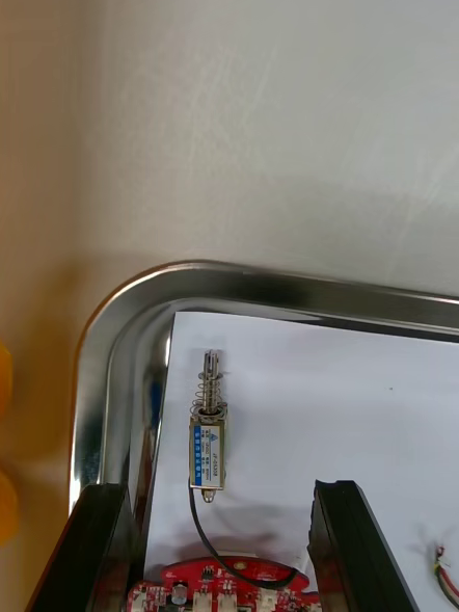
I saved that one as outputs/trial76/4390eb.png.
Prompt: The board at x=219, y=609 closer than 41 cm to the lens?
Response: Yes

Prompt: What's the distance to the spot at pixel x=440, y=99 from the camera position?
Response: Around 14.2 cm

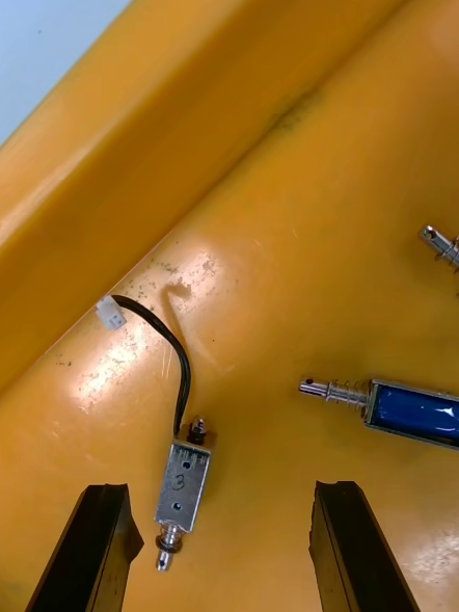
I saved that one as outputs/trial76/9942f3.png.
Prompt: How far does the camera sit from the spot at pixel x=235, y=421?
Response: Around 14.6 cm

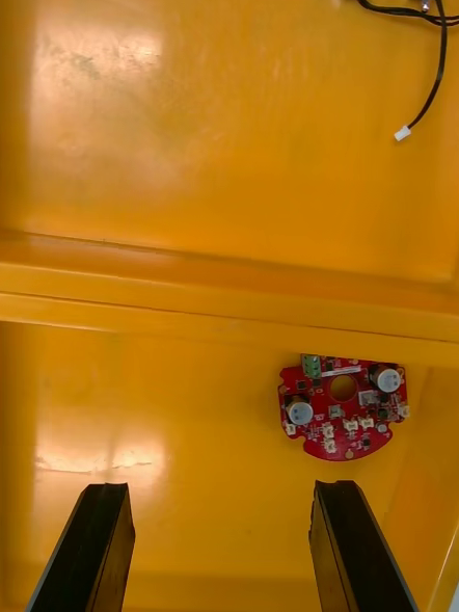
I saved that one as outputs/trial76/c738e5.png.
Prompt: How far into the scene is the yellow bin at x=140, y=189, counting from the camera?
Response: Around 25.0 cm

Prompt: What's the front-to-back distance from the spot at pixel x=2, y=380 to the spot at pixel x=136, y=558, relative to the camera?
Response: Around 5.0 cm

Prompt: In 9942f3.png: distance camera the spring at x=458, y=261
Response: Around 12.4 cm

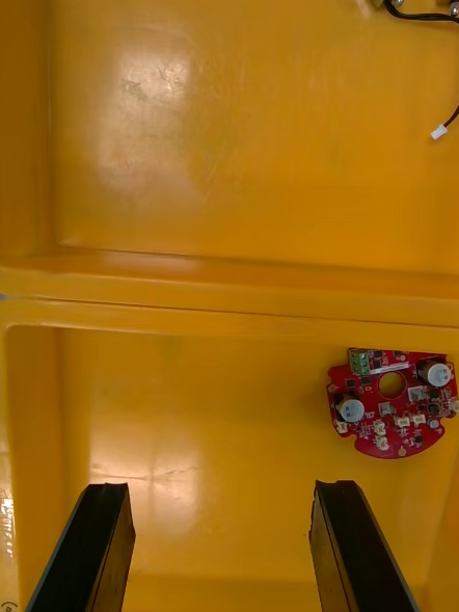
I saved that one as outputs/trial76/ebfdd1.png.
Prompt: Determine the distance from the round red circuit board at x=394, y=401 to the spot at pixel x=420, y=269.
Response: Around 9.5 cm

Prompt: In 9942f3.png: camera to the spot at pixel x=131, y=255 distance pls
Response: Around 13.4 cm

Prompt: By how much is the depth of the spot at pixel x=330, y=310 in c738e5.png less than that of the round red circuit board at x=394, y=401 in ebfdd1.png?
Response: 8.1 cm

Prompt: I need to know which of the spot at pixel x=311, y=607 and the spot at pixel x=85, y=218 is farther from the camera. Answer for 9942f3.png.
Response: The spot at pixel x=311, y=607

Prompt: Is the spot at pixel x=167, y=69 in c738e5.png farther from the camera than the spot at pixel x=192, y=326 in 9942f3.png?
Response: Yes

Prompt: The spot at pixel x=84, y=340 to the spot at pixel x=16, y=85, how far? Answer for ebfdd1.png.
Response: Around 16.1 cm

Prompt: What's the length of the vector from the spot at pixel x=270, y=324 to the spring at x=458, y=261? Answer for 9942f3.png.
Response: Around 6.1 cm

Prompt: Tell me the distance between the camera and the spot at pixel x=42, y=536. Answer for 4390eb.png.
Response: Around 18.0 cm

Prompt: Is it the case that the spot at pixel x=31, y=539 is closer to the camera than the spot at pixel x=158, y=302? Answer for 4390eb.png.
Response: No

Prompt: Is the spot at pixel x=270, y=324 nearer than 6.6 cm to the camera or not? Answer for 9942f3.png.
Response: No

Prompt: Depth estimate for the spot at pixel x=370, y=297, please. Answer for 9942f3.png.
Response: Around 13.6 cm

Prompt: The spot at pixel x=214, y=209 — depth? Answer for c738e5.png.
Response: Around 25.6 cm

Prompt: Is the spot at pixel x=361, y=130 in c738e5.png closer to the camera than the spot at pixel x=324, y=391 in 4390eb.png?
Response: No

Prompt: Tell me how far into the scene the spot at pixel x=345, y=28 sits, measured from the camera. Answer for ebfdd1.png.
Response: Around 24.2 cm

